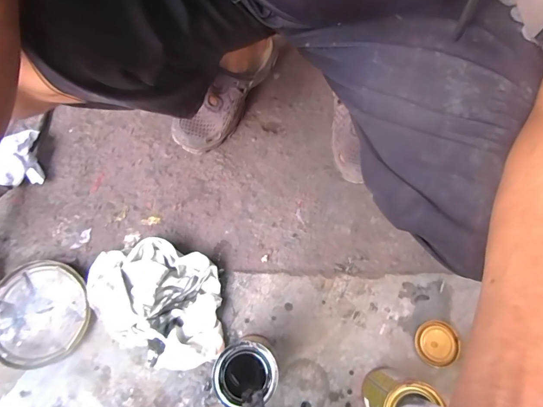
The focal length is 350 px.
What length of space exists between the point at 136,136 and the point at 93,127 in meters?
0.08

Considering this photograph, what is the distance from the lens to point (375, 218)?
0.59 metres

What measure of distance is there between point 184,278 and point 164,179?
193 millimetres

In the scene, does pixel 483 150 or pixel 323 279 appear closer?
pixel 483 150

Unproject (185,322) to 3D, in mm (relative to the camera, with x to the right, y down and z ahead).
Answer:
(-126, 175, 517)

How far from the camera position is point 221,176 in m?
0.63

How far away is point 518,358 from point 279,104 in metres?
0.59

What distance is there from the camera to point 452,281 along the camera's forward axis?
1.774ft

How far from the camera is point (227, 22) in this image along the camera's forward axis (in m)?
0.41

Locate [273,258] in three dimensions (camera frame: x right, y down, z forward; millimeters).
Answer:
(3, 89, 569)

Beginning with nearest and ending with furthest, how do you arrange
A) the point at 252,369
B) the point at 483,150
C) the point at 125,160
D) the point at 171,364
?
the point at 483,150, the point at 252,369, the point at 171,364, the point at 125,160

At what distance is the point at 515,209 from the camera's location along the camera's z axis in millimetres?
205

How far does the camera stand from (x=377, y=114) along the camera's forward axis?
345mm

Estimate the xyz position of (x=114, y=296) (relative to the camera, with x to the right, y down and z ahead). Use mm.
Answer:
(-223, 133, 504)

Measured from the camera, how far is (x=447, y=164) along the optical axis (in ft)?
0.94

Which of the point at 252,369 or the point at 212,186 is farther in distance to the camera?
the point at 212,186

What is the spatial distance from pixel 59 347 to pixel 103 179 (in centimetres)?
27.3

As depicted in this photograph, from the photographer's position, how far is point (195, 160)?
0.64 metres

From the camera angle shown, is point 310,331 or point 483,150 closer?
point 483,150

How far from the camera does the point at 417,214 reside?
29.2cm

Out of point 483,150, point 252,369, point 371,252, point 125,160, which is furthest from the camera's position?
point 125,160

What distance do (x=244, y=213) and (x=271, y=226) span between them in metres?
0.05

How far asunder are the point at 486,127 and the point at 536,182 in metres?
0.09
